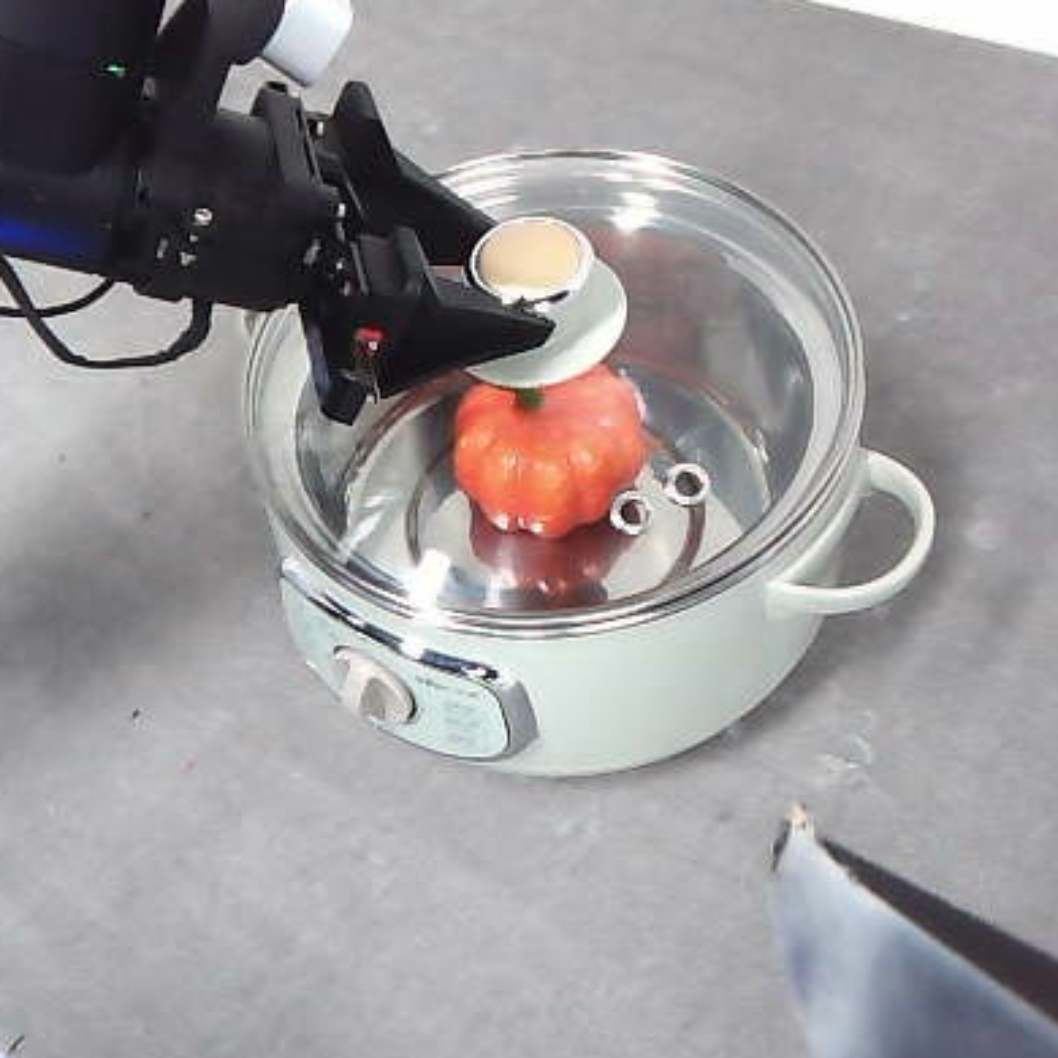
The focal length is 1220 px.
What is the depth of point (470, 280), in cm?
44.8
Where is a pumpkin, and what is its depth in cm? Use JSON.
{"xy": [549, 457], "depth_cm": 50.6}
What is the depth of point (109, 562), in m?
0.65
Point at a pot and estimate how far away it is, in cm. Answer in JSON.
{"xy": [595, 649], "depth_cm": 43.1}
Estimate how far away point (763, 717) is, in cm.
53.9
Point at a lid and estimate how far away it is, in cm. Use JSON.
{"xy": [736, 351], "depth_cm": 53.2}
